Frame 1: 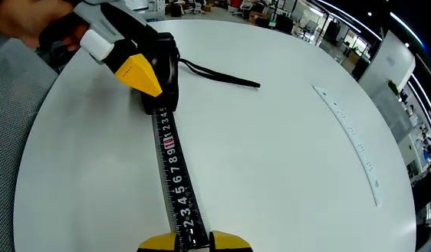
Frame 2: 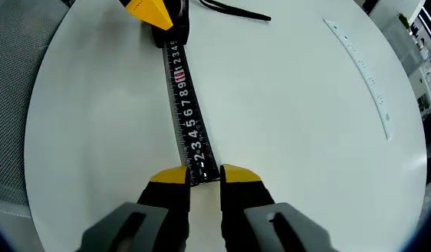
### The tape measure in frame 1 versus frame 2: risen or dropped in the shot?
dropped

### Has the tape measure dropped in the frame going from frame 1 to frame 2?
no

